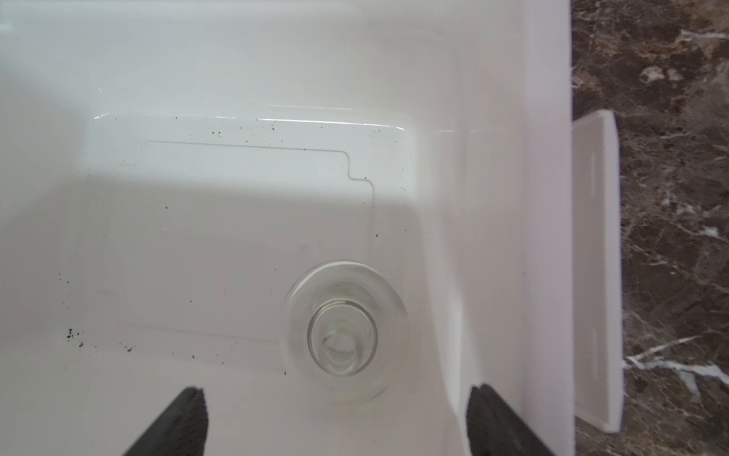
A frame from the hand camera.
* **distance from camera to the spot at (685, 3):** 287 mm
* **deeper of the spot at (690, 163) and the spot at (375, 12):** The spot at (690, 163)
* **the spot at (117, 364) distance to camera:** 270 mm
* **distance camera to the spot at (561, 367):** 108 mm
